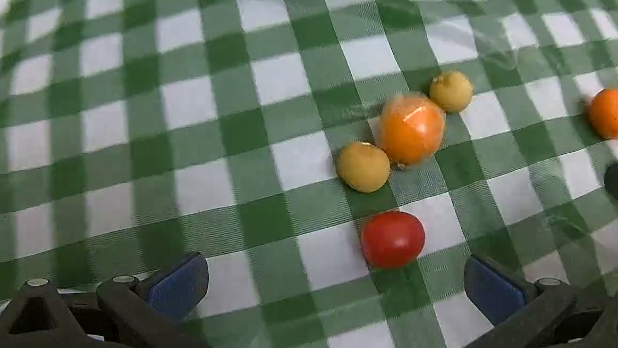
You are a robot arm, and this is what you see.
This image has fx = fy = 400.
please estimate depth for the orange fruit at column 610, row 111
The scene depth at the orange fruit at column 610, row 111 is 235 millimetres.
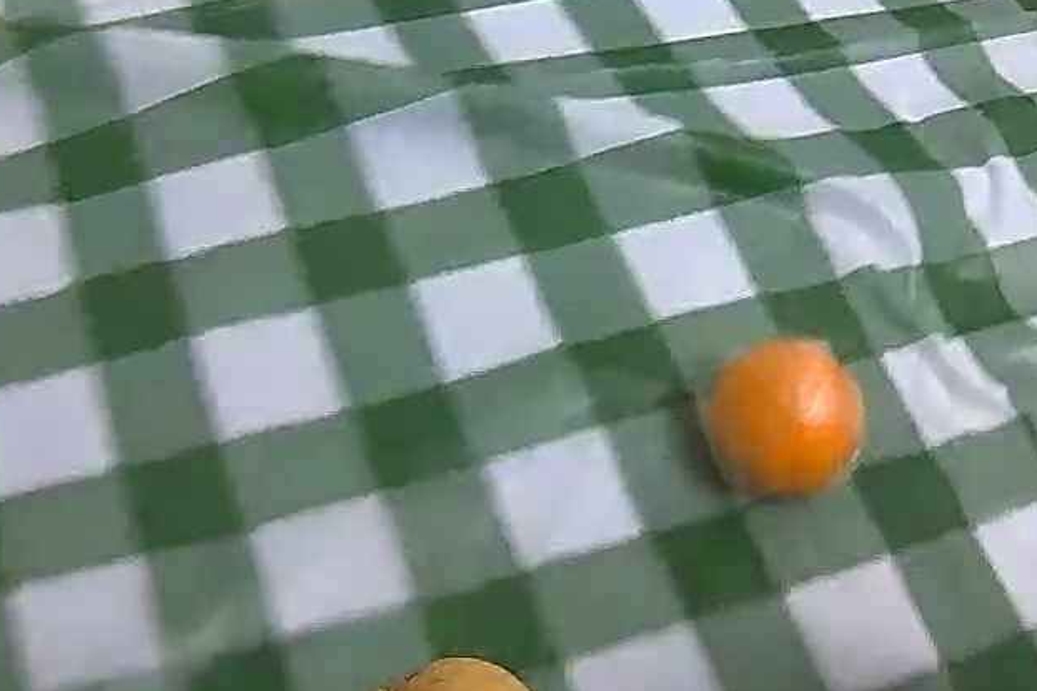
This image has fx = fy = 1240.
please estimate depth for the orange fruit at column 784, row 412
The scene depth at the orange fruit at column 784, row 412 is 291 millimetres.
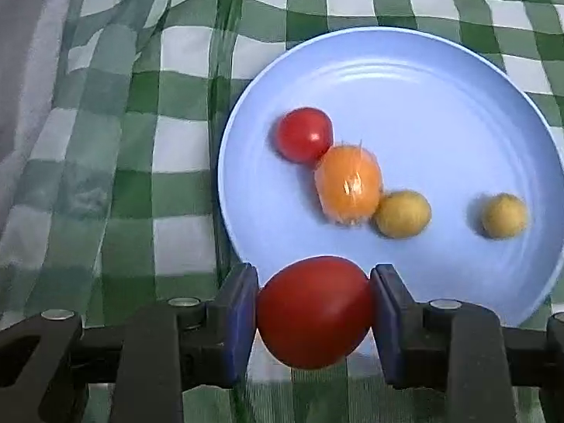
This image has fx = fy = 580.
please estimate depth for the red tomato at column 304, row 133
The scene depth at the red tomato at column 304, row 133 is 307 millimetres.
